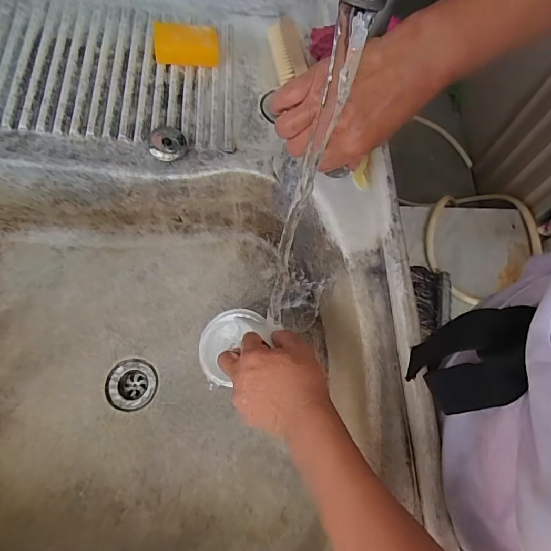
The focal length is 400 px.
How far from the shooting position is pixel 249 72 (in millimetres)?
603

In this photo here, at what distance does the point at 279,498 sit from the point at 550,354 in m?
0.37

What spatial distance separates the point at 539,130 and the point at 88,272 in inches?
49.77

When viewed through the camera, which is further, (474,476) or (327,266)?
(327,266)

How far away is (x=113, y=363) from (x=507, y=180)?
138.2 cm

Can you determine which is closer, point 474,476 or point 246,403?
point 474,476

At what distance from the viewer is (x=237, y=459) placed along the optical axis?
0.50 m

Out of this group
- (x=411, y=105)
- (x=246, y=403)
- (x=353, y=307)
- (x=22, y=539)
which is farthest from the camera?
(x=22, y=539)

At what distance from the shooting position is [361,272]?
0.40 metres

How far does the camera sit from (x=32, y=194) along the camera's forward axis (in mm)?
522

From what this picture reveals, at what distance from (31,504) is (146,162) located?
43.6 cm

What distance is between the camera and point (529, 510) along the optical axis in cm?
16.5

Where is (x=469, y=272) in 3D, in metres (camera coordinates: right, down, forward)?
(0.599, -0.011, 1.238)

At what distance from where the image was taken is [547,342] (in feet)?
0.67

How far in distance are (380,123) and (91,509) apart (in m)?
0.53

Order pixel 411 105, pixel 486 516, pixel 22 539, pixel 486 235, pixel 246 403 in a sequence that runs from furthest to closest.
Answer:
pixel 486 235, pixel 22 539, pixel 246 403, pixel 411 105, pixel 486 516

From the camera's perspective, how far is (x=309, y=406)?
30.8cm

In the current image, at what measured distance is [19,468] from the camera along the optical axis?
1.623 ft

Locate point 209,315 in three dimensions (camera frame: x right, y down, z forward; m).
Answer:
(-0.095, 0.058, 0.576)

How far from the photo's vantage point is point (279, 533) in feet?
1.45

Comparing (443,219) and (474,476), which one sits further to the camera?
(443,219)

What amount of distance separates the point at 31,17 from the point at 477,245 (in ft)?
4.11

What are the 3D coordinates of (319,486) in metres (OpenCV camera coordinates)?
(0.030, 0.143, 0.271)
